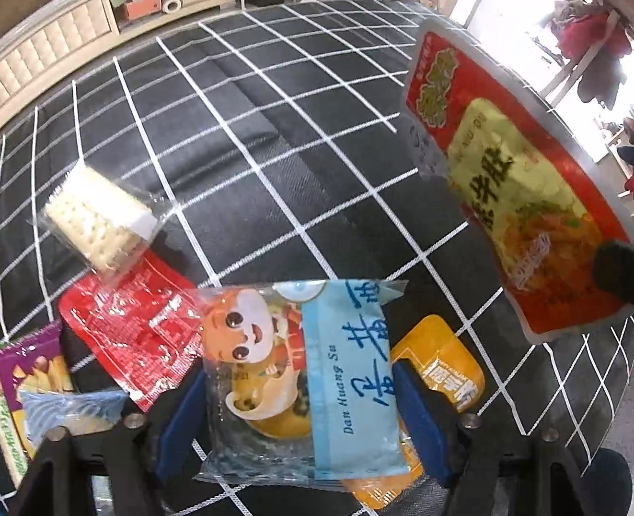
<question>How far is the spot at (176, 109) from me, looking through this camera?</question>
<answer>17.1 cm</answer>
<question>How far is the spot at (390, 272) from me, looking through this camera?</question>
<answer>14.6 cm</answer>
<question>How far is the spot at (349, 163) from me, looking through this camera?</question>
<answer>16.7 cm</answer>
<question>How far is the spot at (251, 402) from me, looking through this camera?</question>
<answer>8.7 cm</answer>
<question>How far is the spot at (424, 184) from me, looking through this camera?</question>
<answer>17.0 cm</answer>
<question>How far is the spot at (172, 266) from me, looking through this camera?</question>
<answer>13.2 cm</answer>
